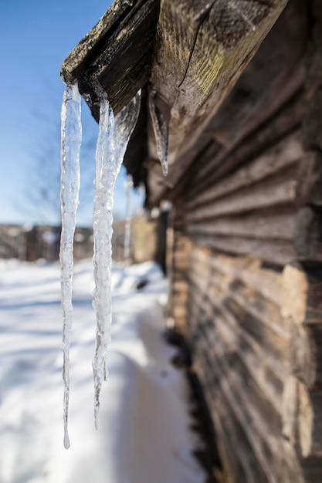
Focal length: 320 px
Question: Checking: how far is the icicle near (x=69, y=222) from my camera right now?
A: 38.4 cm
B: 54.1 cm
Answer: B

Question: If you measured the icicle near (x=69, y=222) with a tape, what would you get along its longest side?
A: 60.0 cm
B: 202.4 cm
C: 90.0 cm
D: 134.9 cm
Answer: A

